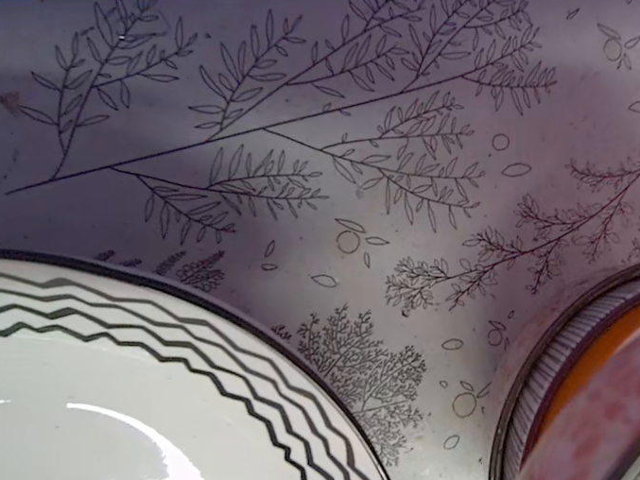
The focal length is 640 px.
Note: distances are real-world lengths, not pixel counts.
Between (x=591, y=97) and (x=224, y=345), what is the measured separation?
149 mm

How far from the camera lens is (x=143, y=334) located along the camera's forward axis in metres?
0.178

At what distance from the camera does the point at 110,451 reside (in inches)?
7.87

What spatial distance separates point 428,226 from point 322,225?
0.036 metres

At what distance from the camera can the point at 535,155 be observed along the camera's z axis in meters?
0.219

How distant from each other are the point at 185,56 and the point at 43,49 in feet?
0.114

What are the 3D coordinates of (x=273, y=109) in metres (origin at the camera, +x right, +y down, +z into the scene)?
(-0.012, -0.038, 0.207)

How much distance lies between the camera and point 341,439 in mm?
176

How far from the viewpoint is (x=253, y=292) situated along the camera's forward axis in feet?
0.706

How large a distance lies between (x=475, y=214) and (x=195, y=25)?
0.340 feet

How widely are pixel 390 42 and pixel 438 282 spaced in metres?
0.078

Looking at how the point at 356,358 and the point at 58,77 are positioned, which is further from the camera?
the point at 356,358

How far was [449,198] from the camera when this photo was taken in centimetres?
21.8

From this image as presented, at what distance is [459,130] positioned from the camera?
8.43 inches

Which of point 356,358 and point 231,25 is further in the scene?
point 356,358

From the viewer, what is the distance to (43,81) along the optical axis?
0.199 m

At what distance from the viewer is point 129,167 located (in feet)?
0.673

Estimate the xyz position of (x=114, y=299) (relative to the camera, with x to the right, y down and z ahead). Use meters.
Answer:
(-0.044, 0.012, 0.164)

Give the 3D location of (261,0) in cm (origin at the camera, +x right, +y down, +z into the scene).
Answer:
(-1.5, -6.7, 20.1)

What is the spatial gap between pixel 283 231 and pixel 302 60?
0.050 metres
